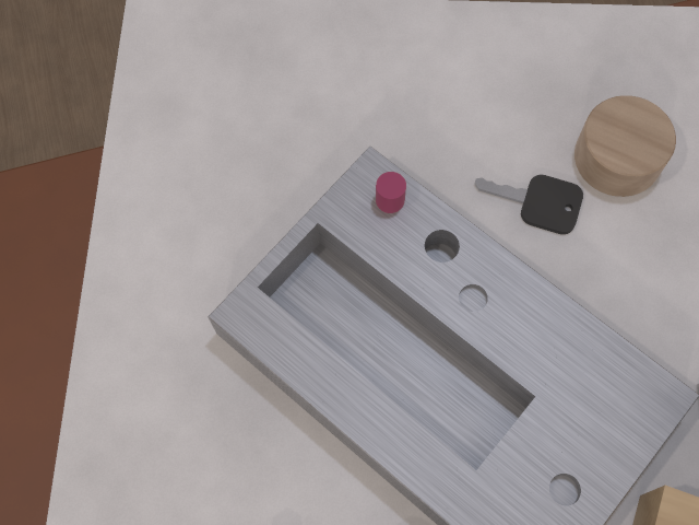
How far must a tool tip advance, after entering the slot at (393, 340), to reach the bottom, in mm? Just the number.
26
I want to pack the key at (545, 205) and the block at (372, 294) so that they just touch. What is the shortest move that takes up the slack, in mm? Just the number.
27
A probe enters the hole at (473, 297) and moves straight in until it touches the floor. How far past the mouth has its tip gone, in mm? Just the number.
4
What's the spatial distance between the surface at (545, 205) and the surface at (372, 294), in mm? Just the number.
99
